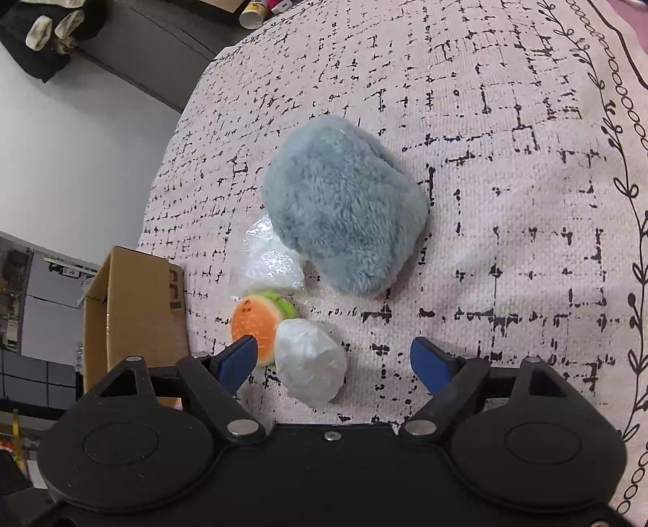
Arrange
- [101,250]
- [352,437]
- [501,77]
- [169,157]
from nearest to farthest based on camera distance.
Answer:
[352,437]
[501,77]
[169,157]
[101,250]

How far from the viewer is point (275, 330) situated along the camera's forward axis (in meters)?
0.18

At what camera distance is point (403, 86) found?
0.660 feet

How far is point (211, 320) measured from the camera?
0.28m

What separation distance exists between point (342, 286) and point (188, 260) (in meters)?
0.26

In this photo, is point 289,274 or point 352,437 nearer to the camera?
point 352,437

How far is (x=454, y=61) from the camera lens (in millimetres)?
177

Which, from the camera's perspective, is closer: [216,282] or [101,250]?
[216,282]

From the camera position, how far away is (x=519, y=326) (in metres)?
0.12

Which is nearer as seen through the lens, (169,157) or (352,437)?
(352,437)

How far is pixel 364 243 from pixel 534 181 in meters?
0.10

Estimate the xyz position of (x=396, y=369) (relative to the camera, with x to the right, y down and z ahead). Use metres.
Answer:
(0.035, 0.055, 0.155)

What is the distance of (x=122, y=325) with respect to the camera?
0.24 m

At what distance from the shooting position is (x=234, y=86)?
39.4 cm

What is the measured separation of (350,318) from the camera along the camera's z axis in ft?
0.58

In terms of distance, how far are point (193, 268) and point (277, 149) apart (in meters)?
0.16

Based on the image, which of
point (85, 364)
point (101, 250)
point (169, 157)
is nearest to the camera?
point (85, 364)

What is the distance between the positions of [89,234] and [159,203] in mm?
1005

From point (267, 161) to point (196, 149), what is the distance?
0.20 metres

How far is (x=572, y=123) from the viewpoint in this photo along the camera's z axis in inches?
4.52

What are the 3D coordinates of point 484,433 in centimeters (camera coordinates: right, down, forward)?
(3.1, 3.4, 5.0)

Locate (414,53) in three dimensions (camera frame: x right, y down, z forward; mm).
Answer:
(70, -182, 204)

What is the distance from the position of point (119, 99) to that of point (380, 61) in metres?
1.54
